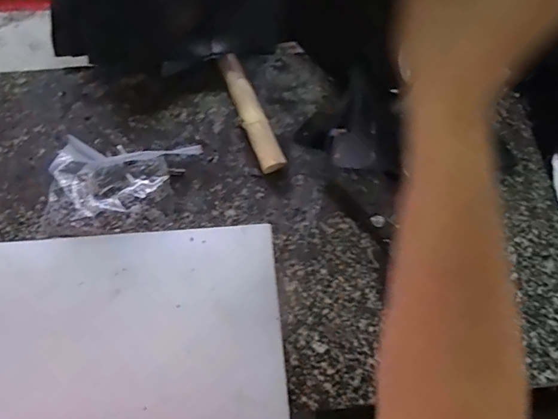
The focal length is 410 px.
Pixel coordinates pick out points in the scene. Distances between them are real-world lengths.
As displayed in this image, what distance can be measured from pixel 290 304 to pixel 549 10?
0.289 metres

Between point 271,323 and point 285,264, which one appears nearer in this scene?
point 271,323

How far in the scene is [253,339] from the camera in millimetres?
347

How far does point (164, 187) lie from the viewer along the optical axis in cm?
39.2

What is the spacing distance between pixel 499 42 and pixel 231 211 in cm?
28.2

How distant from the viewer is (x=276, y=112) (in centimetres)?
45.7

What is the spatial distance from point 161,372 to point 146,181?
174 mm

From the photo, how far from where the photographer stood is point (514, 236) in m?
0.427

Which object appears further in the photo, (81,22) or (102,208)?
(81,22)

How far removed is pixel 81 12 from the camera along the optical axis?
0.429 m

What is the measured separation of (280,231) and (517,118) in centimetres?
30.3

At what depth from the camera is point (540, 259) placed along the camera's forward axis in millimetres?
421

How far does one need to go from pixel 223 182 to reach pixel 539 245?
0.328 m

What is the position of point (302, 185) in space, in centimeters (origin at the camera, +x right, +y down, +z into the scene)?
(2.4, -2.5, 42.8)

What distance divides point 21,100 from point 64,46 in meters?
0.078

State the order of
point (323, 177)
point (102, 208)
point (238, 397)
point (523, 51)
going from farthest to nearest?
point (323, 177), point (102, 208), point (238, 397), point (523, 51)

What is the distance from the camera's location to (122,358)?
0.334 m

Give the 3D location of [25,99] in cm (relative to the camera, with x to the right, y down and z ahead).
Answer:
(-28.4, -12.3, 44.0)

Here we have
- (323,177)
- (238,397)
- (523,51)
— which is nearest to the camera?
(523,51)

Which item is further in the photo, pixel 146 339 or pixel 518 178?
pixel 518 178

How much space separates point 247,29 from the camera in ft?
1.503

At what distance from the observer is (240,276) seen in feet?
1.194

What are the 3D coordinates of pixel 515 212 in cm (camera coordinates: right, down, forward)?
(24.4, 0.3, 43.6)
